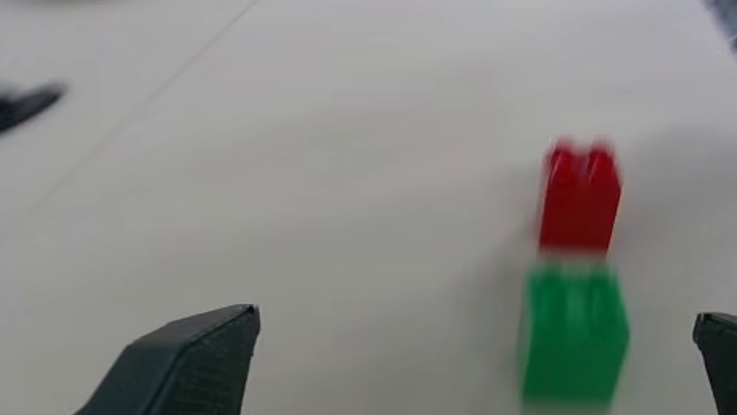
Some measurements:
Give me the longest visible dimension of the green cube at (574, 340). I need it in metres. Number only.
0.048
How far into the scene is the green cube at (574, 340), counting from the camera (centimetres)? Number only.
20.2
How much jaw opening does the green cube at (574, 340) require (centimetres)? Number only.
3.3
